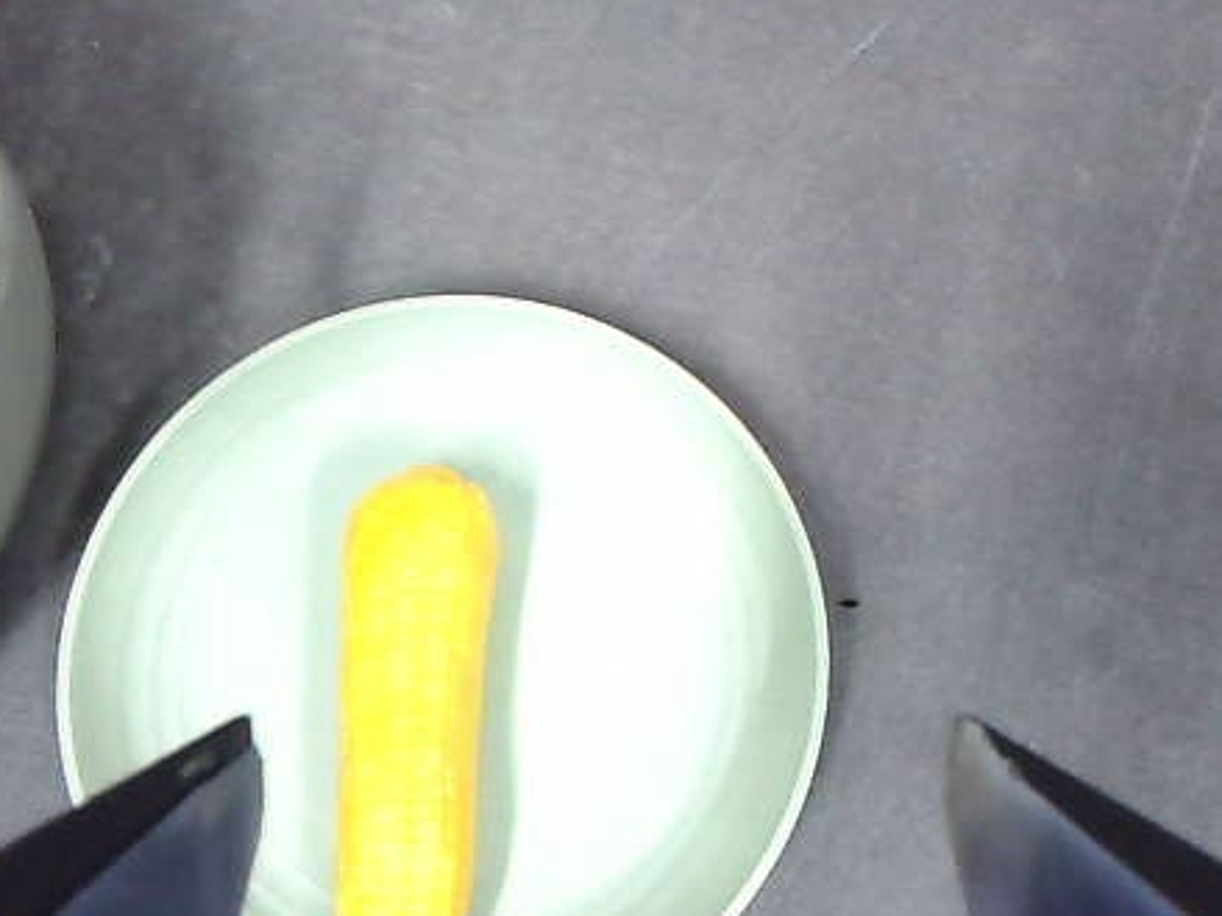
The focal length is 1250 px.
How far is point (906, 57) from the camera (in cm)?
39.9
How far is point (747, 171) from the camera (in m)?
0.390
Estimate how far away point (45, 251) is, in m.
0.388
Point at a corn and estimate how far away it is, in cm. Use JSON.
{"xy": [421, 558], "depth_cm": 31.8}
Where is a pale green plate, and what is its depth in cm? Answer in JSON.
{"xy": [655, 691], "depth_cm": 34.5}
